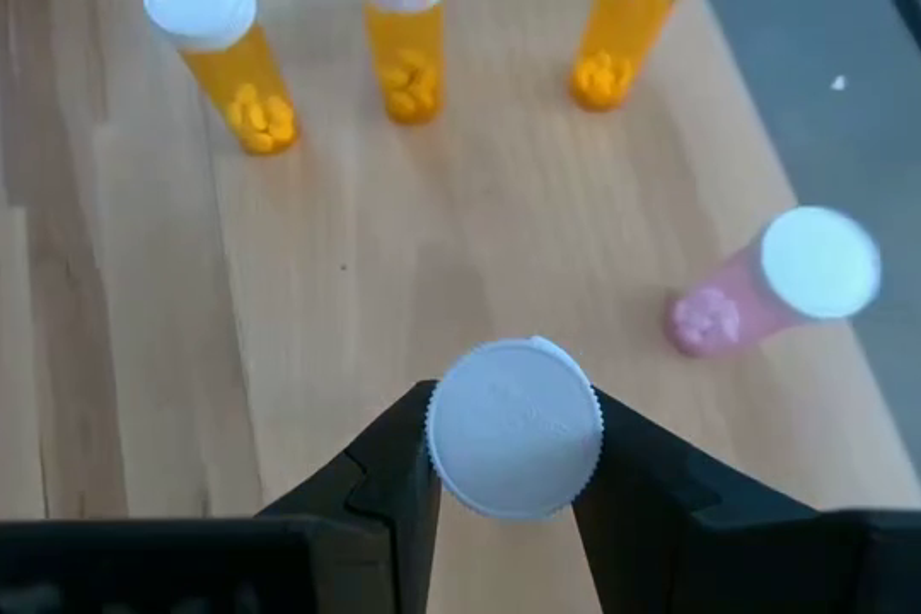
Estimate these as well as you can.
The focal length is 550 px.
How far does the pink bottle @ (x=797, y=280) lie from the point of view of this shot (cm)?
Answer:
11.9 cm
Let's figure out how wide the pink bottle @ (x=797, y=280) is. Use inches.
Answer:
0.9 in
